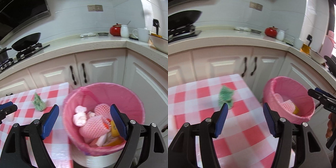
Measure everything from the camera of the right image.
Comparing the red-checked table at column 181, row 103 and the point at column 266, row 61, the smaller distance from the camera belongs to the red-checked table at column 181, row 103.
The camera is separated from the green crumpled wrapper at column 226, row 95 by 8.8 inches.
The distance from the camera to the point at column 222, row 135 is 7.1 inches.
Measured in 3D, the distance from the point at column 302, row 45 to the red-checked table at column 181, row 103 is 35.0 inches.
